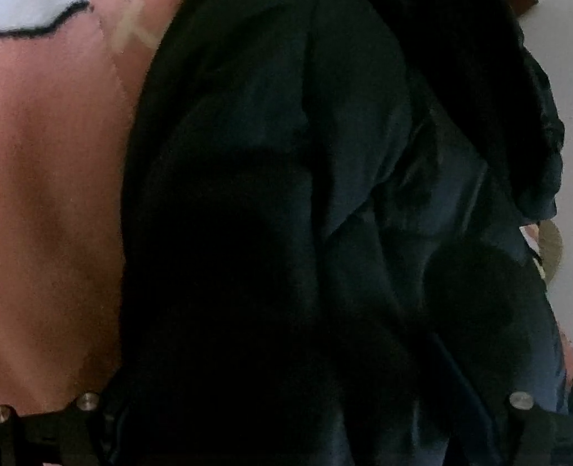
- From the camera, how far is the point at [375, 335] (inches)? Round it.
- 4 inches, roughly.
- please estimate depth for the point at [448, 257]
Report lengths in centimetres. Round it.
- It's 12 centimetres away.
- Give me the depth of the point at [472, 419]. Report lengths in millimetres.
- 69 millimetres from the camera.
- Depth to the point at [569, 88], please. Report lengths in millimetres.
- Depth: 1010 millimetres.
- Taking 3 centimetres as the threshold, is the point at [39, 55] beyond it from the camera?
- Yes
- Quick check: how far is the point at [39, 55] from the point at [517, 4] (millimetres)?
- About 2138 millimetres apart.
